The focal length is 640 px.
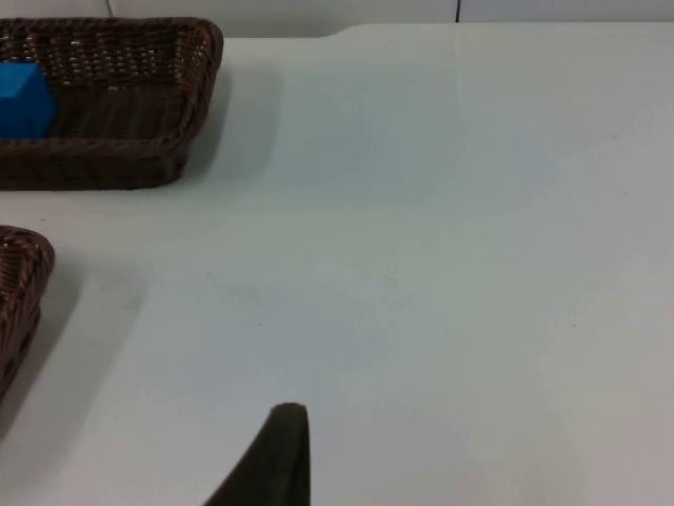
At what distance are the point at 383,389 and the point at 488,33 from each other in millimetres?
462

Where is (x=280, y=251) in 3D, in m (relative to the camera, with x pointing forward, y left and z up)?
(0.518, 0.045, 0.016)

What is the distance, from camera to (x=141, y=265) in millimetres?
513

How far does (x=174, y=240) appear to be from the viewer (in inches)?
20.86

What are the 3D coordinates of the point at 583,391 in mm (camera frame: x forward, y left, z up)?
(427, -164, -80)

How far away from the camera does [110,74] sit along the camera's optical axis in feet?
2.103

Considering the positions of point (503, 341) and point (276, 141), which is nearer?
point (503, 341)

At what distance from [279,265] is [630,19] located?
1.659 ft

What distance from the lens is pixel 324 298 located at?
1.591 feet

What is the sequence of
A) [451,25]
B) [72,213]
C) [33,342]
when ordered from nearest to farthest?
[33,342], [72,213], [451,25]

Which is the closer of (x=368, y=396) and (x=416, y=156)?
(x=368, y=396)

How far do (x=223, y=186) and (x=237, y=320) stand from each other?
0.150m

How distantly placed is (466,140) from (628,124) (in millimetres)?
152

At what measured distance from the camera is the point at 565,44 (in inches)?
27.26

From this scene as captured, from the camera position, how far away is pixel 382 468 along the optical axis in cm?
39.9

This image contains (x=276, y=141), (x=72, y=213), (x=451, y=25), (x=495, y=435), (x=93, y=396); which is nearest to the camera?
(x=495, y=435)

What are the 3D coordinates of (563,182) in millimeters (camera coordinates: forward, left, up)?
(557, -197, 76)

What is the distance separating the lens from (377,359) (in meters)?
0.449

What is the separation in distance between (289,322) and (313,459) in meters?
0.108

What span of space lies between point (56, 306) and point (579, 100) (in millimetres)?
508

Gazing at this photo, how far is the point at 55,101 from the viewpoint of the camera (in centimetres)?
63.2

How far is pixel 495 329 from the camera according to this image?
0.462 meters
